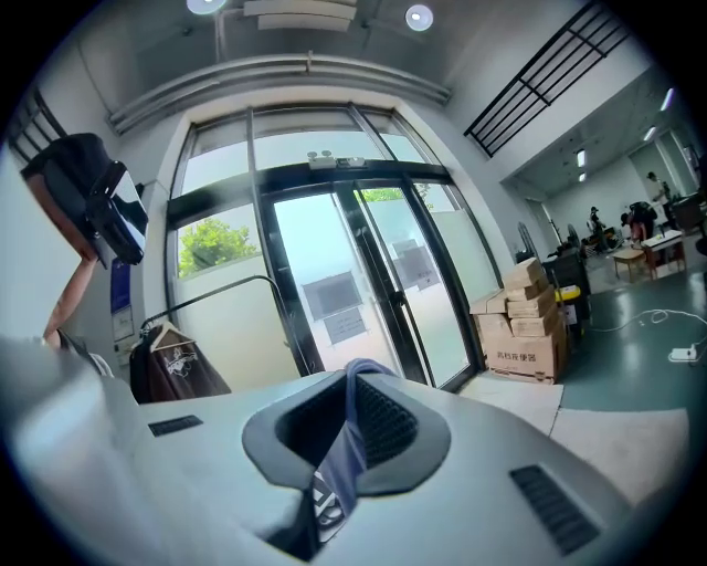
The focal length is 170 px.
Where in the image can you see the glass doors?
[331, 287]

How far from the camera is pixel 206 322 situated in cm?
82.4

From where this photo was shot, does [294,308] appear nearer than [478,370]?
Yes

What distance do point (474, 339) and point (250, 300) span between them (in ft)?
6.53

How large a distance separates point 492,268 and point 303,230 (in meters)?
2.12

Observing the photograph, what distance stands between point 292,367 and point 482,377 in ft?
6.27

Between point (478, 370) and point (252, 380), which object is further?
point (478, 370)

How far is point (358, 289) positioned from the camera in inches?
45.42

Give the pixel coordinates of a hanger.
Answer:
(165, 331)

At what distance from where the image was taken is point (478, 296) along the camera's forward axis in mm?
1574

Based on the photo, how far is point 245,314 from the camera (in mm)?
916

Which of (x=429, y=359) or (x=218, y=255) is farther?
(x=429, y=359)

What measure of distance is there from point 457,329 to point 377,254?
1.11 m

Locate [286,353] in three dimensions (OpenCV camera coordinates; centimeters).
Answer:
(-43.8, 42.2, 102.1)

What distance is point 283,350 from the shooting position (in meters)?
1.01

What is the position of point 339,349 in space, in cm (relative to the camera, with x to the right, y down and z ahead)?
(-9.3, 41.8, 111.1)

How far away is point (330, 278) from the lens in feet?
3.56

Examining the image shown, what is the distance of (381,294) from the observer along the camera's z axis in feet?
3.98

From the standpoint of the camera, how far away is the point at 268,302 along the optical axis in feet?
3.17
